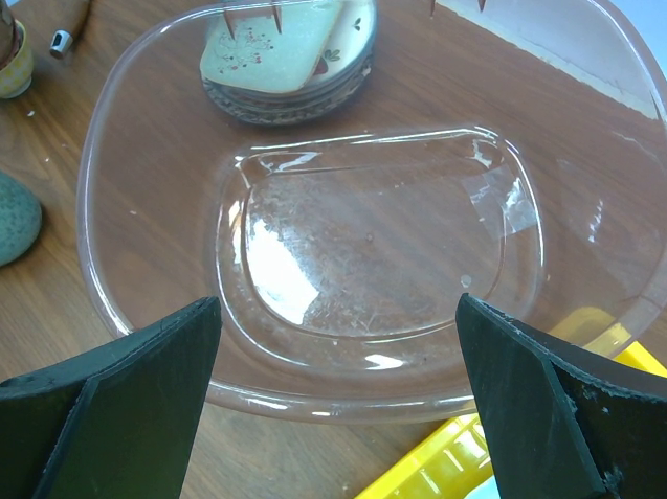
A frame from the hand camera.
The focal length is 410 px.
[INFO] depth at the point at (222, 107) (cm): 48
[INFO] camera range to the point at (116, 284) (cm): 27
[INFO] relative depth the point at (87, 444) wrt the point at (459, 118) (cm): -40
